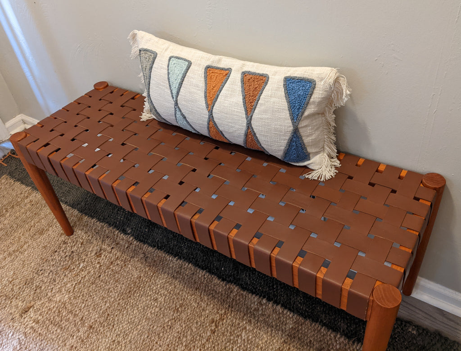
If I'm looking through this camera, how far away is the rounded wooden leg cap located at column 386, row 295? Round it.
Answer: about 120 centimetres
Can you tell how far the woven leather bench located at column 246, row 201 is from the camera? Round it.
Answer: about 142 centimetres
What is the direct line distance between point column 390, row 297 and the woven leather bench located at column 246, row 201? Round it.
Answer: about 41 centimetres
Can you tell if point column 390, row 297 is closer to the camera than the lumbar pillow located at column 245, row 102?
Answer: yes
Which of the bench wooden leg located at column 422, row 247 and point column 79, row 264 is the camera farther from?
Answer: point column 79, row 264
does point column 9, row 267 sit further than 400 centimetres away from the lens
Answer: no
